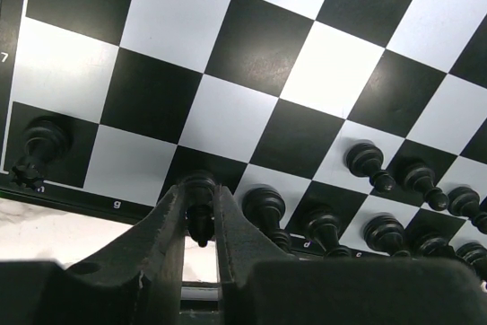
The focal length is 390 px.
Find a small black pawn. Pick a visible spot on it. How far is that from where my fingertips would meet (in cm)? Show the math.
Where the fingertips would meet: pixel (200, 194), depth ≈ 14.9 cm
Small black pawn: pixel (364, 158), depth ≈ 16.6 cm
Ahead = object depth - fingertip depth = 16.6 - 14.9 = 1.7 cm
Right of the fingertips ≈ 7.0 cm
Down from the fingertips ≈ -1.3 cm
Straight-line distance = √(ahead² + right² + down²) = √(1.7² + 7.0² + (-1.3)²) = 7.3 cm
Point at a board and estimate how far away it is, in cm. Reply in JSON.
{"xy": [230, 49], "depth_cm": 14.1}
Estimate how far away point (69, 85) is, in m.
0.141
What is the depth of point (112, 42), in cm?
13.5
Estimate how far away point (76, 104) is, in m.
0.145
